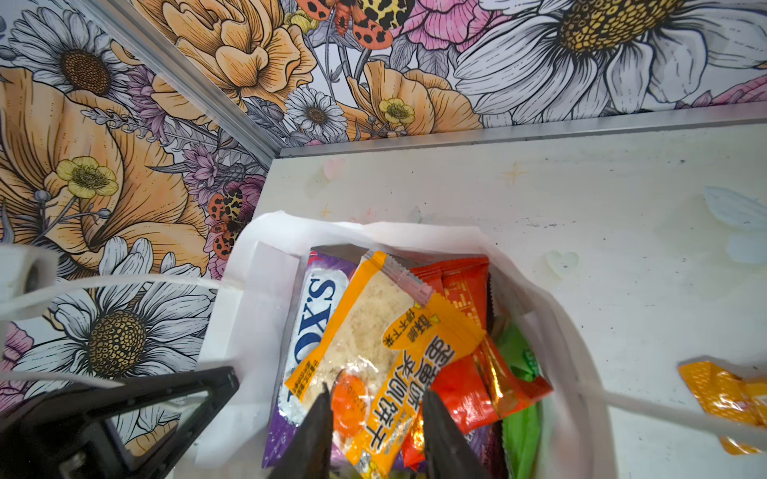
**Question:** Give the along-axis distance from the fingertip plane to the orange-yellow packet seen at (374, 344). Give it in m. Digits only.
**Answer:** 0.045

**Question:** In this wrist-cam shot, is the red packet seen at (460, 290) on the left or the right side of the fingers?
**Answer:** right

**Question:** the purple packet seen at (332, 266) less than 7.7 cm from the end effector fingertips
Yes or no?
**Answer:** No.

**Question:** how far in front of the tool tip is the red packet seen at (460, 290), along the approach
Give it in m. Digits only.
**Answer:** 0.058

